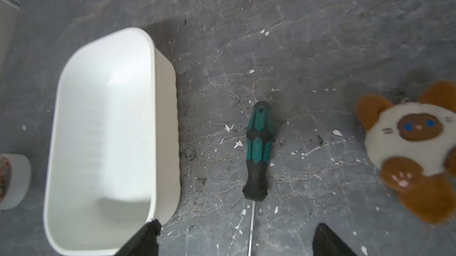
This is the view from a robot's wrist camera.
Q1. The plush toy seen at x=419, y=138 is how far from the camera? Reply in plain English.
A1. 16.4 cm, roughly.

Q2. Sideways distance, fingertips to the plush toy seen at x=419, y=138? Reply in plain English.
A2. I'd say 14.3 cm to the right.

